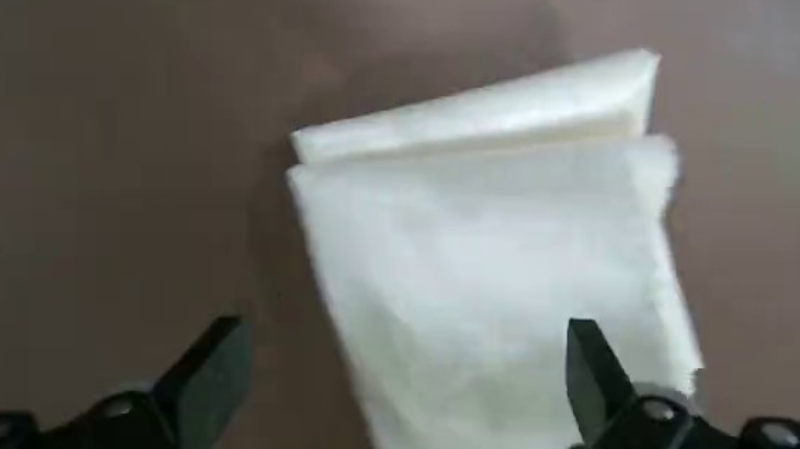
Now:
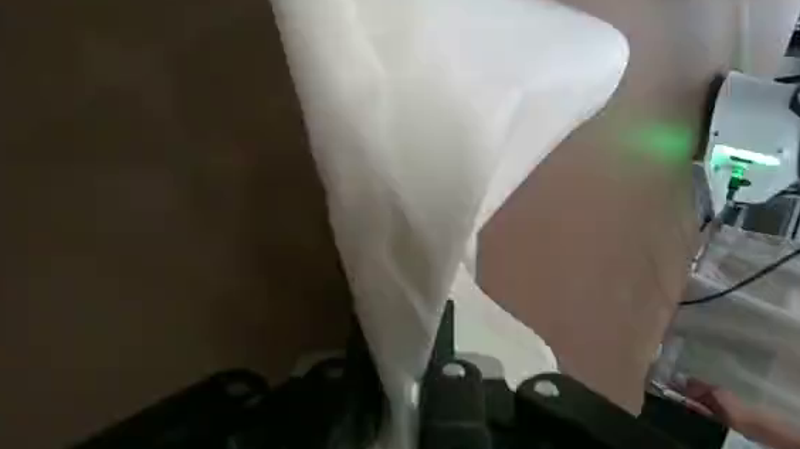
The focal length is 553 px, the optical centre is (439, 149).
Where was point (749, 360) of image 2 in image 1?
out of view
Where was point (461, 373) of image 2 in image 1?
on the gripper
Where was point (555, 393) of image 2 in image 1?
on the gripper
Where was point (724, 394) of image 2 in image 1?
out of view
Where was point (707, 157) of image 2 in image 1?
out of view
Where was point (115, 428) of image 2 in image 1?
on the gripper
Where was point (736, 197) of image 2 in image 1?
out of view
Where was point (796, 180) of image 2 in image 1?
out of view
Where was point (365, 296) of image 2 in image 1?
moved
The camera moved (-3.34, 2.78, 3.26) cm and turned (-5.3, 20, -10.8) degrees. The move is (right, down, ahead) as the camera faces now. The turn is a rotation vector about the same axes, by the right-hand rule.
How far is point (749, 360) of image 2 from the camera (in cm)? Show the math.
Match in image 1: out of view, so can't triangulate
Depth: about 126.3 cm
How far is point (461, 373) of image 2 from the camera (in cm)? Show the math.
Match in image 1: it moves with the camera, so can't triangulate
Depth: about 10.8 cm
